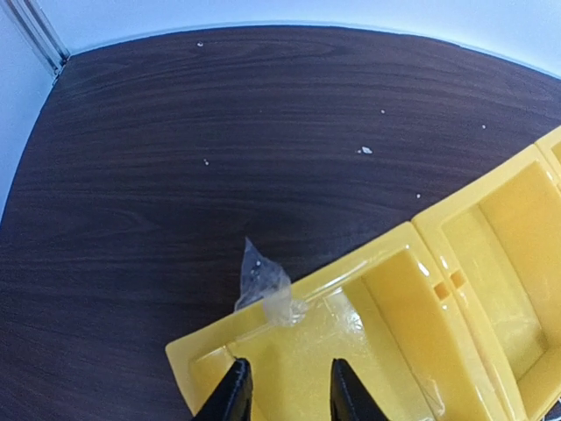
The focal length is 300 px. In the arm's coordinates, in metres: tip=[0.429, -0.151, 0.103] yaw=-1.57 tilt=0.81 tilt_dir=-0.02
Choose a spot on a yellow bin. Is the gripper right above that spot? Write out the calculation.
Yellow bin: pixel (384, 313)
Spot straight below the gripper: (288, 355)
Offset right in the image ≈ 0.062 m
Offset up in the image ≈ 0.025 m
Image right, in the arm's axes = (cos(yaw), sin(yaw)) = (cos(-1.57), sin(-1.57)) = (0.001, -1.000)
Image up, in the arm's axes = (-sin(yaw), cos(yaw)) = (1.000, 0.001)
Move = offset right * image right + offset up * image up = 0.062 * (0.001, -1.000) + 0.025 * (1.000, 0.001) = (0.025, -0.062) m
Target = tip + move = (0.429, -0.151) + (0.025, -0.062) = (0.454, -0.213) m
Distance to move = sqrt(0.025^2 + (-0.062)^2) = 0.067 m
Lined up (within 0.02 m)? 0.067 >= 0.02, so no
